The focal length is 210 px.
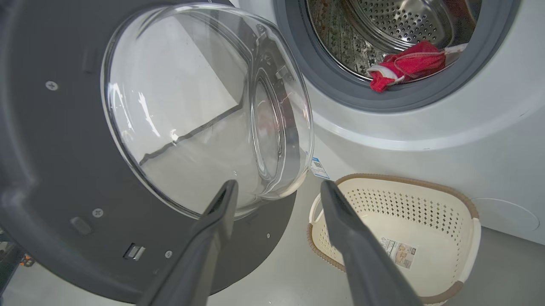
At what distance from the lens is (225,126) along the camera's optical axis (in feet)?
0.821

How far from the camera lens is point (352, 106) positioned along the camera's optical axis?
0.440 meters

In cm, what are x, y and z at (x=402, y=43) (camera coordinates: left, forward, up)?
(-38.4, 59.5, 37.1)

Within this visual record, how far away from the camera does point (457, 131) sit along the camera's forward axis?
12.97 inches

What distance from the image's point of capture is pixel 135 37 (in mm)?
196

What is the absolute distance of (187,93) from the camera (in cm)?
22.4

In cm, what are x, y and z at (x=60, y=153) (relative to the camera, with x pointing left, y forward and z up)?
(16.0, 15.3, 1.2)

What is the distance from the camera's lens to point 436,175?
406 millimetres

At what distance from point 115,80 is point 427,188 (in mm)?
543

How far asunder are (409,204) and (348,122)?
0.812 feet

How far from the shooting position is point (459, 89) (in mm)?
290

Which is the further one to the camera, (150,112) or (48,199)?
(150,112)

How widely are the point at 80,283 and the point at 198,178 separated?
12.9 cm

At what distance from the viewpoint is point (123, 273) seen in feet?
0.590

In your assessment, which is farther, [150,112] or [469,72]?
[469,72]

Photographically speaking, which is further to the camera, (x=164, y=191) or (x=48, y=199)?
(x=164, y=191)

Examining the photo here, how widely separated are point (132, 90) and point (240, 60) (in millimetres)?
138

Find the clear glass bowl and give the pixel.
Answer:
(200,106)
